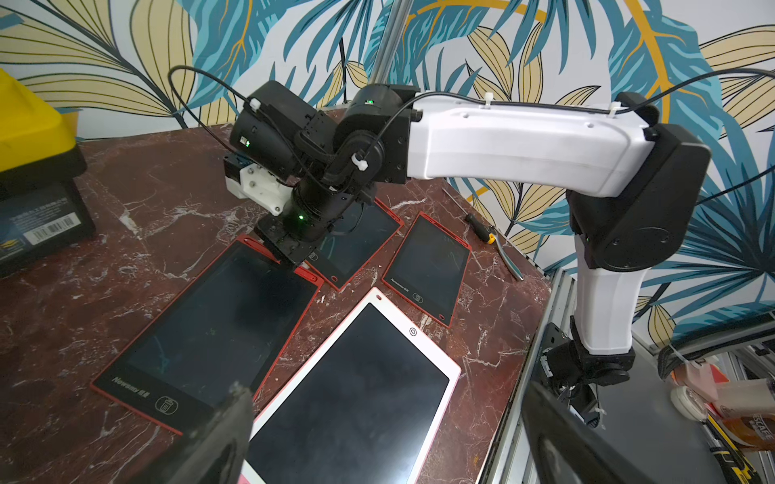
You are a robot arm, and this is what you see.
Give the along-axis distance from the fingertip plane to the smaller red tablet at pixel 426,269.
[A] 0.18 m
[B] 0.39 m
Answer: B
Please say if the smaller red tablet at pixel 426,269 is on the left or right of the tool.
[A] left
[B] right
Answer: B
